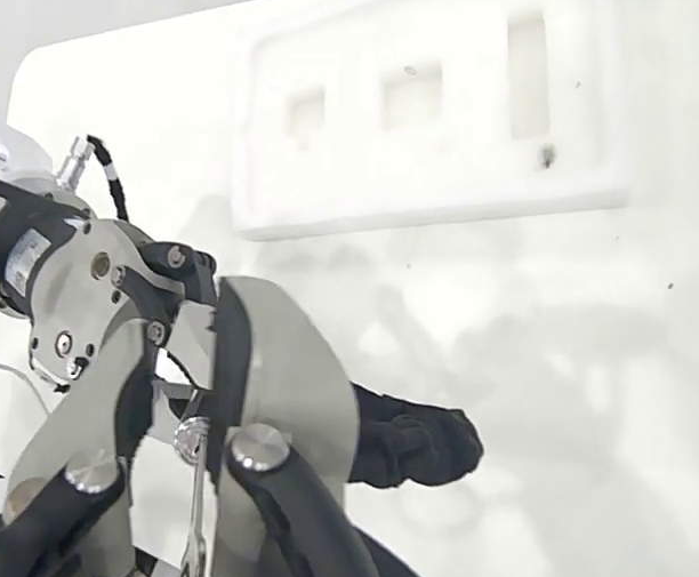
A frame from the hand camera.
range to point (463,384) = 46.8 cm
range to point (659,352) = 43.1 cm
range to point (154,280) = 20.7 cm
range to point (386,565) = 8.2 cm
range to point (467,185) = 45.3 cm
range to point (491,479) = 45.3 cm
